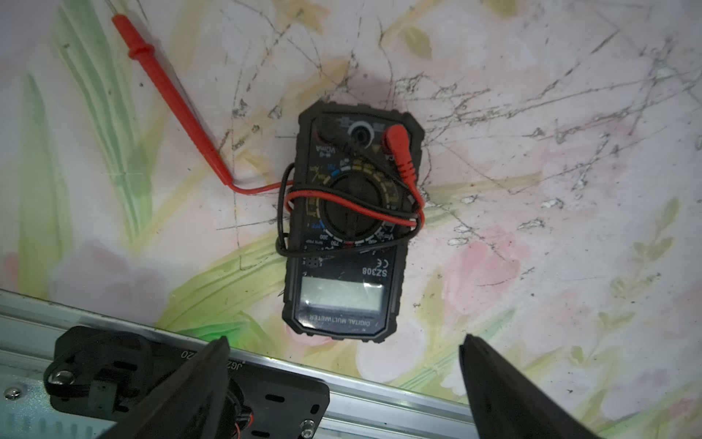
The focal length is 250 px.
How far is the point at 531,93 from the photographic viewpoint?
155 millimetres

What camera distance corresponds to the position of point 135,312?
17.8cm

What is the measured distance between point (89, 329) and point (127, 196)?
0.330 ft

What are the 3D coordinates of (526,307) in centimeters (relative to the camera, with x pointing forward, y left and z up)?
(20.8, -15.2, -7.4)

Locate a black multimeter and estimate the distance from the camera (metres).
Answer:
(350, 224), 0.127 metres

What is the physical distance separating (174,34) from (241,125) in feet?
0.168

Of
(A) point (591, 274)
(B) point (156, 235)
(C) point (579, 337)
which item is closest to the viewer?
(B) point (156, 235)

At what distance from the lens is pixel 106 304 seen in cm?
17.4

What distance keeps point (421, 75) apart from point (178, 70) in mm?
137

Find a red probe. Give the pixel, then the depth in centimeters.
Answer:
[170,96], 13.4 centimeters

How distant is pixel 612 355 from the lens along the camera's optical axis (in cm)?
23.4

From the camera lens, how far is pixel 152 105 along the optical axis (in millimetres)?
139

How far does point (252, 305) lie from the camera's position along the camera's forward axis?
0.184 m

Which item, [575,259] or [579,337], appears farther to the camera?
[579,337]

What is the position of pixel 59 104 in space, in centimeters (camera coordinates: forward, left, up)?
(13.5, 15.8, 5.6)

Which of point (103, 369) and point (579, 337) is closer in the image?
point (103, 369)

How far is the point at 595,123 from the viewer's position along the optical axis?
0.164 meters

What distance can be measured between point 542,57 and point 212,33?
19.1cm

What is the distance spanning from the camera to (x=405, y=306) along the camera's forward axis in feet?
0.645
